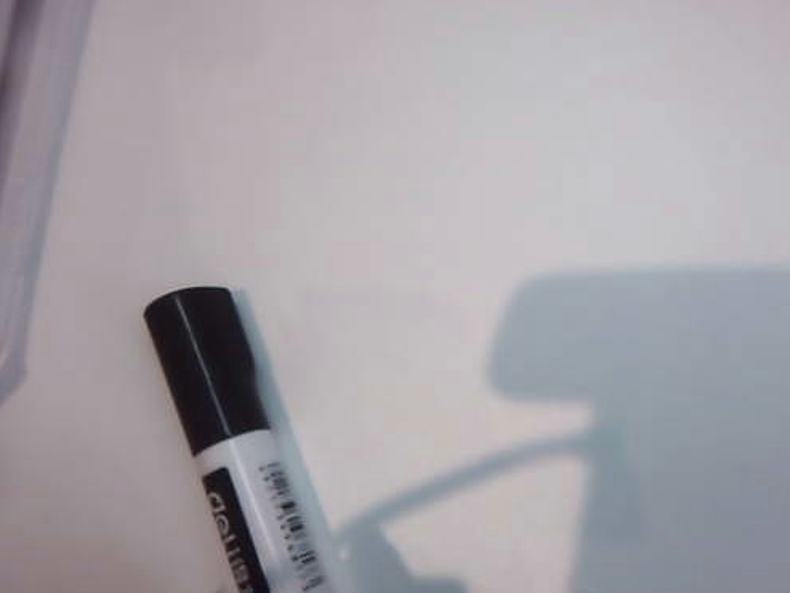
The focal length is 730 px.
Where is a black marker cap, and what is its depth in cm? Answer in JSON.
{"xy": [194, 324], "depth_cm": 13.8}
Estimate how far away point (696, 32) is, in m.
0.143
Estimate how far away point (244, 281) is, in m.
0.152
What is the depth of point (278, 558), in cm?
12.8
